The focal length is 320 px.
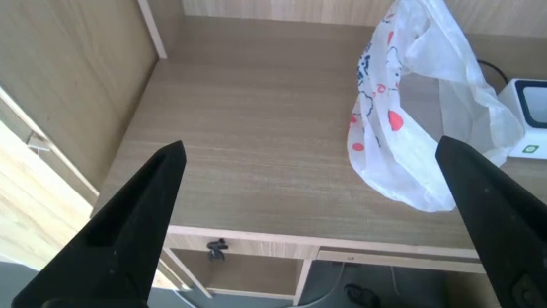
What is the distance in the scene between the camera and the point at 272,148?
498mm

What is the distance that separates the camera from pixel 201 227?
42.3 cm

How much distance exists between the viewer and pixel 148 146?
1.628ft

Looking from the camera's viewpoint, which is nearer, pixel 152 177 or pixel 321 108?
pixel 152 177

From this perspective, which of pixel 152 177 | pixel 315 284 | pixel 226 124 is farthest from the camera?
pixel 315 284

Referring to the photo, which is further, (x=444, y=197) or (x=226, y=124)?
(x=226, y=124)

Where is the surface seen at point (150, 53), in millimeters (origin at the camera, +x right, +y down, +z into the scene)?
(-218, -177, 593)

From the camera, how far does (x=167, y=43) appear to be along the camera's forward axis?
605 mm

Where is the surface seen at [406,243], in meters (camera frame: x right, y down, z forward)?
(0.169, 0.115, 0.415)

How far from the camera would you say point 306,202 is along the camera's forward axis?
0.45 m

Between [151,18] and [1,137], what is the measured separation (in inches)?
11.41

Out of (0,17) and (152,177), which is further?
(0,17)

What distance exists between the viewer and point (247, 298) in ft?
3.35

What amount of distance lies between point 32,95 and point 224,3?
41.8 centimetres

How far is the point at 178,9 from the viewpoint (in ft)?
2.12

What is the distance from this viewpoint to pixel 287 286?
0.94 m

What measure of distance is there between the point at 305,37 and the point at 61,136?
0.46m

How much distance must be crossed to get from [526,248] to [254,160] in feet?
1.36

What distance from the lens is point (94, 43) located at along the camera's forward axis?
0.45 meters

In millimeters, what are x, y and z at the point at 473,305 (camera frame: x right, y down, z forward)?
(559, 424, 896)

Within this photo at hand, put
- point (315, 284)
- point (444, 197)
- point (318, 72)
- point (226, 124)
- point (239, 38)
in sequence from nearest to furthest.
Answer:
point (444, 197)
point (226, 124)
point (318, 72)
point (239, 38)
point (315, 284)

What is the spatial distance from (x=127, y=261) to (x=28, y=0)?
37.9 cm

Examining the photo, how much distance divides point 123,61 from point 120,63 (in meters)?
0.01
